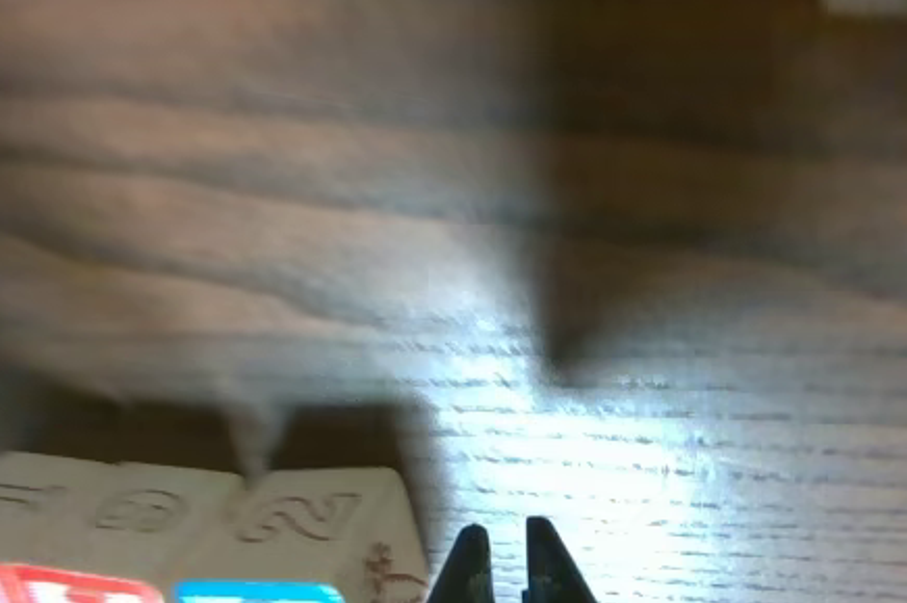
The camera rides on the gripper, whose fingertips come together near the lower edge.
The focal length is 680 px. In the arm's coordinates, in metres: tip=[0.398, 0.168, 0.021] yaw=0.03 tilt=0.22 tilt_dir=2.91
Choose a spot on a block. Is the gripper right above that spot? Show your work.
Block: pixel (302, 585)
Where the gripper would land: (522, 466)
Gap right in the image ≈ -0.029 m
Gap up in the image ≈ -0.007 m
Image right, in the arm's axes = (cos(yaw), sin(yaw)) = (cos(0.03), sin(0.03)) = (1.000, 0.030)
Image up, in the arm's axes = (-sin(yaw), cos(yaw)) = (-0.030, 1.000)
Move = gap right * image right + gap up * image up = -0.029 * (1.000, 0.030) + (-0.007) * (-0.030, 1.000) = (-0.029, -0.008) m
Target = tip + move = (0.398, 0.168) + (-0.029, -0.008) = (0.369, 0.160) m
Distance to move = sqrt((-0.029)^2 + (-0.008)^2) = 0.030 m
Lined up (within 0.02 m)? 0.030 >= 0.02, so no
